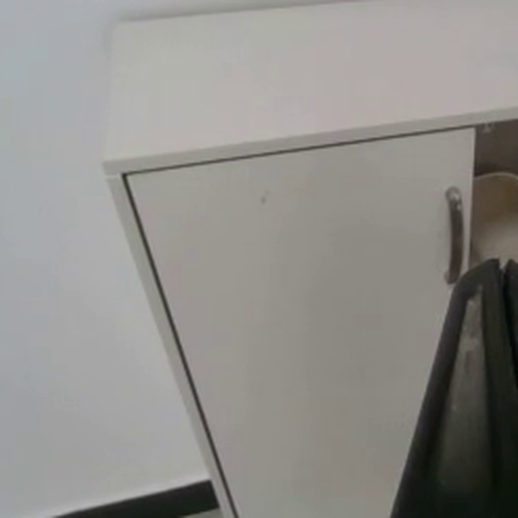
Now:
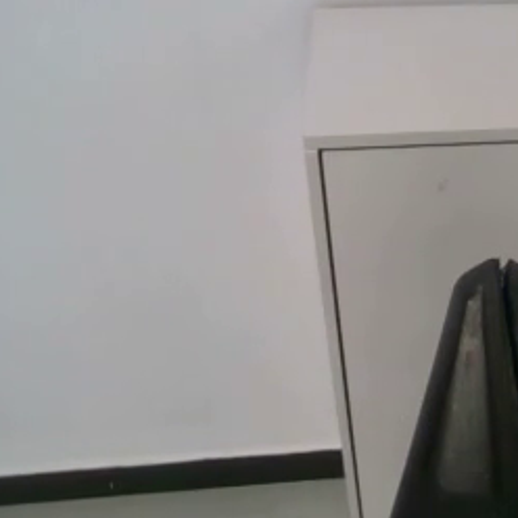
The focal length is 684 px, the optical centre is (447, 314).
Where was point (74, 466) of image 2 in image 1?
out of view
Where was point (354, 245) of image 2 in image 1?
[181, 268]
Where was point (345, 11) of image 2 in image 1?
[153, 23]
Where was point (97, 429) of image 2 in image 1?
out of view
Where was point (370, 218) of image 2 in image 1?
[193, 238]
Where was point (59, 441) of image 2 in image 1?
out of view
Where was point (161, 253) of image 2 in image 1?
out of view
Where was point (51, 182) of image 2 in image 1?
out of view
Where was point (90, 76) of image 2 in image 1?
out of view
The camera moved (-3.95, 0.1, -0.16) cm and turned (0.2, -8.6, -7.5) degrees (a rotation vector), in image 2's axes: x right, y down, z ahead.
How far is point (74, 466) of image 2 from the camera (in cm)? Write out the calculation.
Same point in image 1: out of view, so can't triangulate
Depth ≈ 110.1 cm
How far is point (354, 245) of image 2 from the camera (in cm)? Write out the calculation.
Same point in image 1: (181, 268)
Lens distortion: small
With the camera's turn undone = (181, 268) rotated by (-0.2, 8.6, 7.5) degrees = (301, 246)
Disparity in x = 301 - 354 = -53 px
Pixels from centre = 301 - 447 = -146 px
Depth = (focal length * move right - pixels from centre * move ahead) / disparity = (684 * (-3.95) - (-146) * (-0.16)) / (-53) = (-2701.8 - 23.36) / (-53) = -2725.16 / (-53) = 51.4 cm
